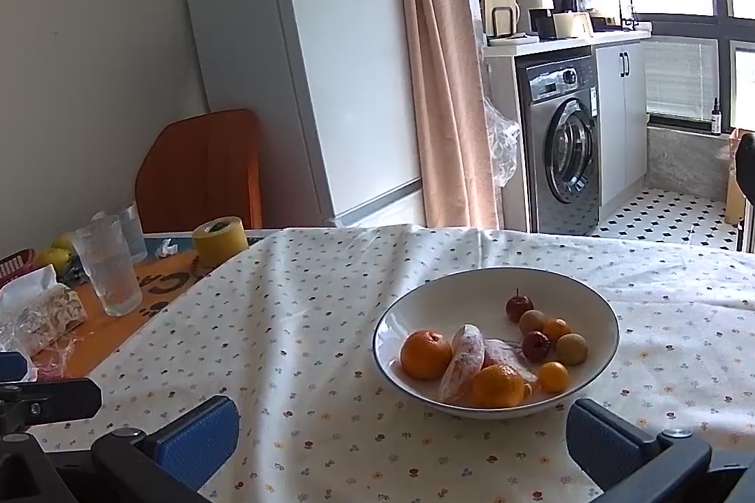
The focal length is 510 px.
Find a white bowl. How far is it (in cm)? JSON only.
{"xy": [471, 297], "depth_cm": 50.9}
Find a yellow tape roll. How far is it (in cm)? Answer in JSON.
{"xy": [222, 238], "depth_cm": 73.3}
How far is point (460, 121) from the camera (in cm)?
144.6
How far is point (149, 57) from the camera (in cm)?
132.5
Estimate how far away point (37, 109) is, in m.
1.114
